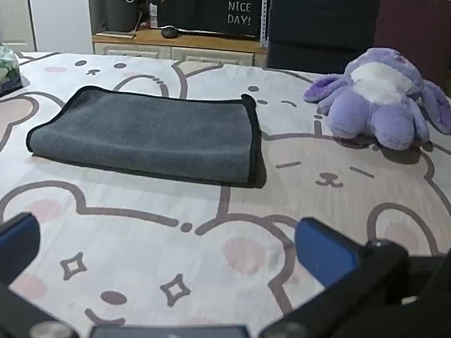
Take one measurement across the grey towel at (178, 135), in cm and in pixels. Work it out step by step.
True size ≈ 30.2 cm
Opposite edges: (38, 126), (260, 141)
Size in pixels = √((260 - 38)² + (141 - 126)²) = 223 px
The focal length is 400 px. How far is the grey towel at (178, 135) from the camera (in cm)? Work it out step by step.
Depth = focal length · true size / size in pixels = 400 · 30.2 / 223 = 54.2 cm
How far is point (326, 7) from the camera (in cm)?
118.8
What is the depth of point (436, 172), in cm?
45.8
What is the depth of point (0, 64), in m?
0.646
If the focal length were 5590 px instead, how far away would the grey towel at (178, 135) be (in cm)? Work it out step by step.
Depth = focal length · true size / size in pixels = 5590 · 30.2 / 223 = 757.0 cm
